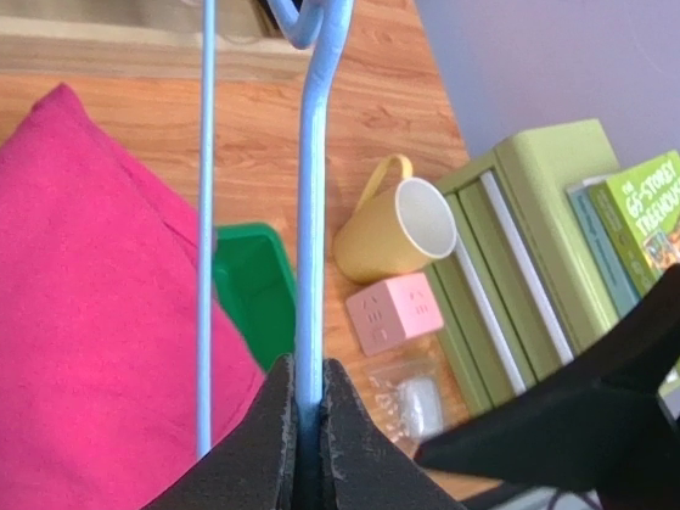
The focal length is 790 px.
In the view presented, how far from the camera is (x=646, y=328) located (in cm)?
28.5

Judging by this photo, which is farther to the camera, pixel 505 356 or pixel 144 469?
pixel 505 356

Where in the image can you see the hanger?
(312, 190)

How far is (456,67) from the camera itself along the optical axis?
1093mm

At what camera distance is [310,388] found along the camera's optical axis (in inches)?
4.82

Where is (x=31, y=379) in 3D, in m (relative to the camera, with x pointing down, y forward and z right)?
(0.075, 0.470, -0.188)

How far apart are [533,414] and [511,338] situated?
0.51 metres

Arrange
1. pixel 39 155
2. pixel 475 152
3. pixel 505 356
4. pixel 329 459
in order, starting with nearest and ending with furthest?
pixel 329 459 < pixel 39 155 < pixel 505 356 < pixel 475 152

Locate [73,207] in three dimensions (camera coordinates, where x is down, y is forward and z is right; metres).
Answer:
(-0.029, 0.482, -0.165)

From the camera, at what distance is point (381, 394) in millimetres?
757

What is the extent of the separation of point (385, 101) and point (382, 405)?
38.2cm

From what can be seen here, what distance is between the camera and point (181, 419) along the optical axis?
55.1 centimetres

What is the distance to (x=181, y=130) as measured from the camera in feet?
2.35

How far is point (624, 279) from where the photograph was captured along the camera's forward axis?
72.4 cm

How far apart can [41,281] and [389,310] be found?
35.0 centimetres

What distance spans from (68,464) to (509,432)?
11.85 inches

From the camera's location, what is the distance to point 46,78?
637 mm

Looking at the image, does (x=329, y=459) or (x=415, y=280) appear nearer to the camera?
(x=329, y=459)
